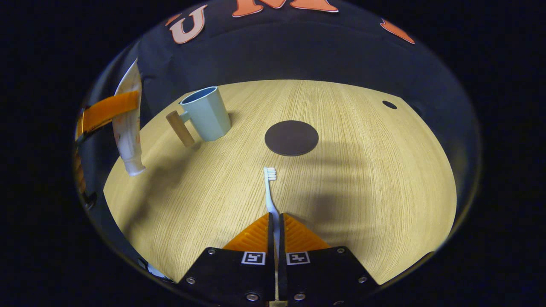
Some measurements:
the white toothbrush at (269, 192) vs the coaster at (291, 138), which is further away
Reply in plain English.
Measured from the camera, the farther of the white toothbrush at (269, 192) and the coaster at (291, 138) is the coaster.

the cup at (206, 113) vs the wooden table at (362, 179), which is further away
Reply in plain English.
Measured from the camera, the farther of the cup at (206, 113) and the wooden table at (362, 179) is the cup.

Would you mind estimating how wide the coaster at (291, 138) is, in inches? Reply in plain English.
Width-wise, the coaster at (291, 138) comes in at 3.3 in.

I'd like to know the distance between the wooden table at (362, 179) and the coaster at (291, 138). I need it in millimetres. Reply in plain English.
The direct distance between the wooden table at (362, 179) and the coaster at (291, 138) works out to 123 mm.

